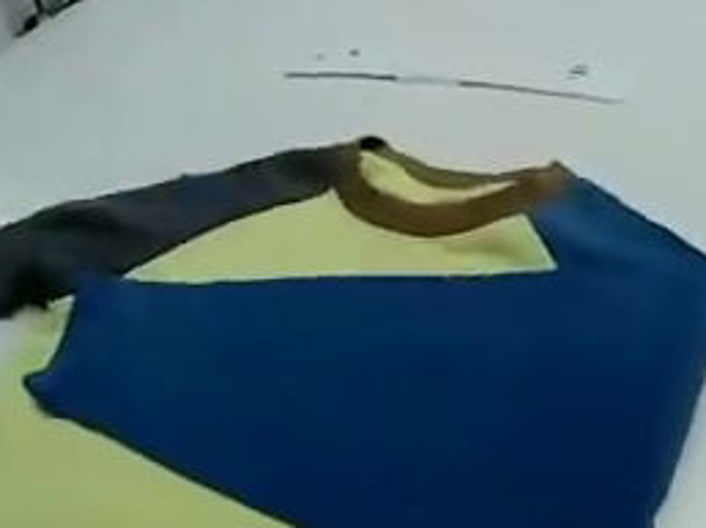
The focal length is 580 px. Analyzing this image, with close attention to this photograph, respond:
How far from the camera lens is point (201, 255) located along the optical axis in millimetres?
320

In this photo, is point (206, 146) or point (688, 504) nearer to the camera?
point (688, 504)

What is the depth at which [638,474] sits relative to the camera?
0.514 ft

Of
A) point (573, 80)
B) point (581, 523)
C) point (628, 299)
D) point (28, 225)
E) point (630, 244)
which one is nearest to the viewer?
point (581, 523)

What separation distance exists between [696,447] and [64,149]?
0.606 m

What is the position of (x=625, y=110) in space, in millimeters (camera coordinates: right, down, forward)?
(169, -99, 325)

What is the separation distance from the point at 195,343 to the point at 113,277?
0.312ft

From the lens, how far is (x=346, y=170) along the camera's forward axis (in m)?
0.334

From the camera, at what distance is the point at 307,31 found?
58.3 centimetres

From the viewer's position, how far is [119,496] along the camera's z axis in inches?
8.62

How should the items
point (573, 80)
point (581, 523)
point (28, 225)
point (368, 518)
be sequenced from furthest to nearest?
point (28, 225) → point (573, 80) → point (368, 518) → point (581, 523)

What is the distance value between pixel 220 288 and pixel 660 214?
22.4cm

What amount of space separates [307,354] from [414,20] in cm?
40.5

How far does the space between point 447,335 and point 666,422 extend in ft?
0.306

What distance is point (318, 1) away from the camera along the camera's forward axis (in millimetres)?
671

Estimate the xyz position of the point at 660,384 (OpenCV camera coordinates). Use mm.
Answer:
(107, 42, 178)

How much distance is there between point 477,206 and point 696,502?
0.565 ft

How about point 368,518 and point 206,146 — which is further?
point 206,146

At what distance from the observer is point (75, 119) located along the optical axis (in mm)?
620

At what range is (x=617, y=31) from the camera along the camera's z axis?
416 millimetres

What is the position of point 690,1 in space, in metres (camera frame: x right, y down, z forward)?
(0.312, -0.258, 0.440)

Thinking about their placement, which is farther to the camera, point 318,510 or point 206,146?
point 206,146

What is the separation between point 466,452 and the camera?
187 millimetres
